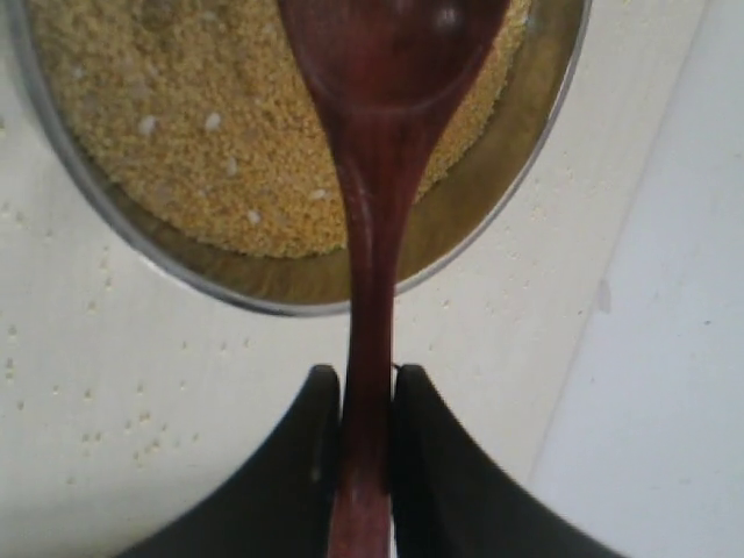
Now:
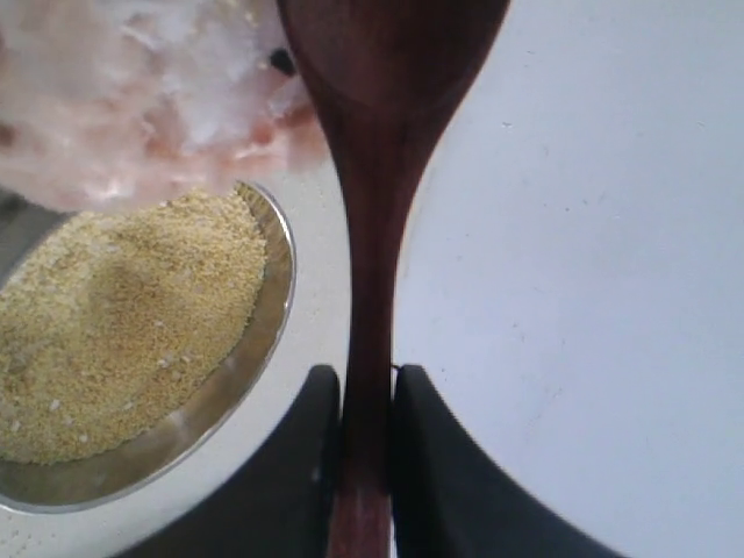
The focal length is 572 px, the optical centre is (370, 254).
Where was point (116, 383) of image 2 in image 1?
[305, 142]
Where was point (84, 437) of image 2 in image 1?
[253, 215]
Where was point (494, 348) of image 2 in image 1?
out of view
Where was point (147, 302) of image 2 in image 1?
hidden
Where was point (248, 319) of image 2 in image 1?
[496, 100]
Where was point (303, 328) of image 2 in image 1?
[522, 228]
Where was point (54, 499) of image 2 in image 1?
[201, 272]
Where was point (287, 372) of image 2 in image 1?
[495, 290]
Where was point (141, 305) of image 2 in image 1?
hidden
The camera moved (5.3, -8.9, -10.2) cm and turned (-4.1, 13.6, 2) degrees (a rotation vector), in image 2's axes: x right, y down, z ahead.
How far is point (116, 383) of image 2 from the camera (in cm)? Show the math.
Same point in image 1: (305, 142)
Lens distortion: small
Without the rotation = (305, 142) rotated by (4.1, -13.6, -2) degrees = (153, 96)
Disparity in y = 96 - 383 = -287 px
Pixels from centre = 96 - 254 = -158 px
Depth = (focal length · move down - pixels from centre · move ahead) / disparity = (572 · (-8.9) - (-158) · (-10.2)) / (-287) = (-5090.8 - 1611.6) / (-287) = -6702.4 / (-287) = 23.4 cm
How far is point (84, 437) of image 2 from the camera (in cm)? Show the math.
Same point in image 1: (253, 215)
Lens distortion: small
Without the rotation = (253, 215) rotated by (4.1, -13.6, -2) degrees = (98, 175)
Disparity in y = 175 - 437 = -262 px
Pixels from centre = 175 - 254 = -79 px
Depth = (focal length · move down - pixels from centre · move ahead) / disparity = (572 · (-8.9) - (-79) · (-10.2)) / (-262) = (-5090.8 - 805.8) / (-262) = -5896.6 / (-262) = 22.5 cm
